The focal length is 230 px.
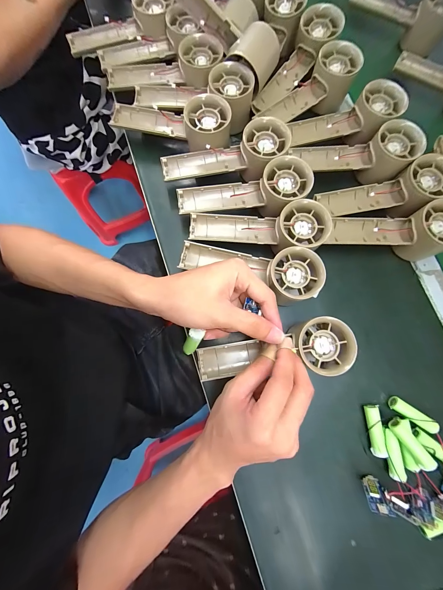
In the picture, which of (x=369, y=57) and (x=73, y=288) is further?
(x=369, y=57)

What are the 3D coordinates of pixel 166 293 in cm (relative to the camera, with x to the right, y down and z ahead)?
(-4.7, -0.1, 19.8)

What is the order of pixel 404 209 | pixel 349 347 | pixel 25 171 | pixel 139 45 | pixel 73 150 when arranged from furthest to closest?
pixel 25 171 > pixel 73 150 > pixel 139 45 > pixel 404 209 > pixel 349 347

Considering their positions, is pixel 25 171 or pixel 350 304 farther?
pixel 25 171

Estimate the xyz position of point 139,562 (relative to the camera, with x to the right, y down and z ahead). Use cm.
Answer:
(-8.2, 26.6, 23.1)

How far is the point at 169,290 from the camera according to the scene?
0.199 m

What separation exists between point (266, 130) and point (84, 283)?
0.277 meters

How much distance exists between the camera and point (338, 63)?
30.8 cm

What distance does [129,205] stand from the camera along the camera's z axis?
1.190 metres

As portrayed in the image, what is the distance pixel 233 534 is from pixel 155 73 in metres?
0.752

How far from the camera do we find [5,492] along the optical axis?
0.191 metres

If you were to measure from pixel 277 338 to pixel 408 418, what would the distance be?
0.620 feet

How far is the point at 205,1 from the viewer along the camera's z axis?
28.2 centimetres

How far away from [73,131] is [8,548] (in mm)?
718

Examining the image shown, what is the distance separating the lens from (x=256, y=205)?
0.923 feet

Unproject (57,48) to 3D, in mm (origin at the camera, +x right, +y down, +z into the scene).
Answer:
(-319, -480, 451)

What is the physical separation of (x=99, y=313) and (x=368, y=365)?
393 mm

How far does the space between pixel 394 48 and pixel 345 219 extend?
0.388m

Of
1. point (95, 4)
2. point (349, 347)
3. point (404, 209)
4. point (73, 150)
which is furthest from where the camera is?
point (73, 150)

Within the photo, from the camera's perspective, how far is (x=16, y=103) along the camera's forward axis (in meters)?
0.502

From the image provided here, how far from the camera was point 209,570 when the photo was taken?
14.83 inches

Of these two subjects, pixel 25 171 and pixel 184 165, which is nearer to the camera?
pixel 184 165

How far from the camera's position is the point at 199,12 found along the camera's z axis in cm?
30.0
